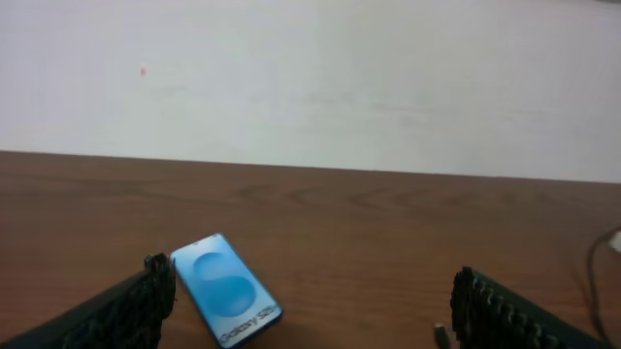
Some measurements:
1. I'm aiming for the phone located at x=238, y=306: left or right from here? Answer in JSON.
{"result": "left"}
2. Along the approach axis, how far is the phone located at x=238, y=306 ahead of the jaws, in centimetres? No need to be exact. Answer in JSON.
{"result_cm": 18}
